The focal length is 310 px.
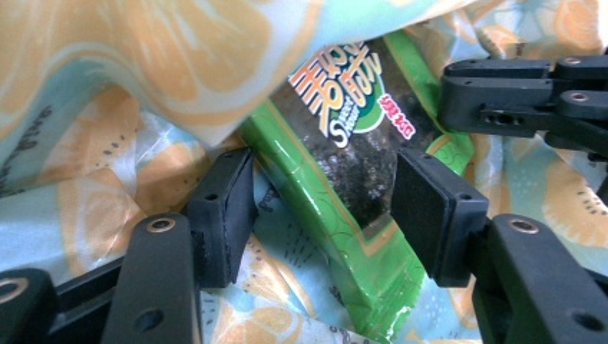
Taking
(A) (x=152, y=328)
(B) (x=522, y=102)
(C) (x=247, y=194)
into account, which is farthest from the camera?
(B) (x=522, y=102)

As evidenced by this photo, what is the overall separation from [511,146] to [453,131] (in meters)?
0.038

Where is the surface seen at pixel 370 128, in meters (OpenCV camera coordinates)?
(0.026, -0.017, 0.123)

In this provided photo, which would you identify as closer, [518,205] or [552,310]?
[552,310]

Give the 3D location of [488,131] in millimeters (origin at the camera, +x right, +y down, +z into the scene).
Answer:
(78, -18, 132)

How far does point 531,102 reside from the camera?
0.121 meters

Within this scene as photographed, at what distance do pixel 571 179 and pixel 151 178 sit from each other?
17.2cm

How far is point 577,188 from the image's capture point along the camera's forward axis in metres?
0.137

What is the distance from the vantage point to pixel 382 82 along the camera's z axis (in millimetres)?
135

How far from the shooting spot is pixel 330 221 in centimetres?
10.0

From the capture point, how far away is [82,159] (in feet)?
0.277

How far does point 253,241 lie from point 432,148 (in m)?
0.086

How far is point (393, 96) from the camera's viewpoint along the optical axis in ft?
0.444

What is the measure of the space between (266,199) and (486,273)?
70 mm

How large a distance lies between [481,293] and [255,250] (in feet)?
0.216

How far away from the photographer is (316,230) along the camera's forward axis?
0.332ft

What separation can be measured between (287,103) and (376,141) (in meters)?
0.040

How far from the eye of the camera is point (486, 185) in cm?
15.9

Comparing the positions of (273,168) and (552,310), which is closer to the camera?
(552,310)

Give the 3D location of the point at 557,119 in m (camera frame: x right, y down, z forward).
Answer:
(0.094, -0.020, 0.115)

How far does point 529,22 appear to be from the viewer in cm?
15.7

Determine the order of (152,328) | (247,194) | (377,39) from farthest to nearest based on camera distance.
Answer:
(377,39)
(247,194)
(152,328)
